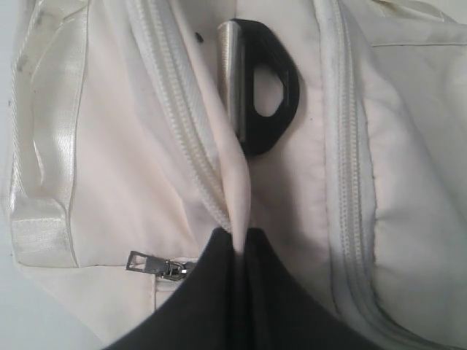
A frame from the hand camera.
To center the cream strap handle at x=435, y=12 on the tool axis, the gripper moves 185 millimetres to the right and 81 millimetres up.
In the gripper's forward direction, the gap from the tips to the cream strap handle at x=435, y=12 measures 258 millimetres.
